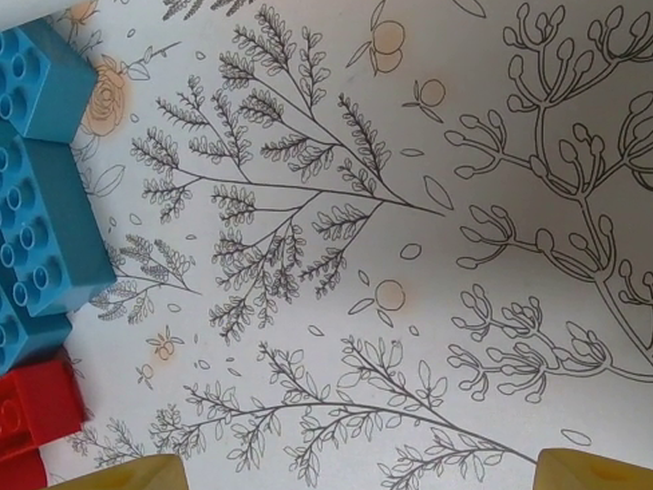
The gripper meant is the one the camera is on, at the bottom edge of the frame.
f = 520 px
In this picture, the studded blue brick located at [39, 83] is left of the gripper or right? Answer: Left
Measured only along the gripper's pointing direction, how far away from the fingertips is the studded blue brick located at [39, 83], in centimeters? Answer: 12.8 cm
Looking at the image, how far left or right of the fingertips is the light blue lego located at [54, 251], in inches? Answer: Left: 4.3 in
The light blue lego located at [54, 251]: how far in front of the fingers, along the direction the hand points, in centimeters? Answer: 10.7 cm
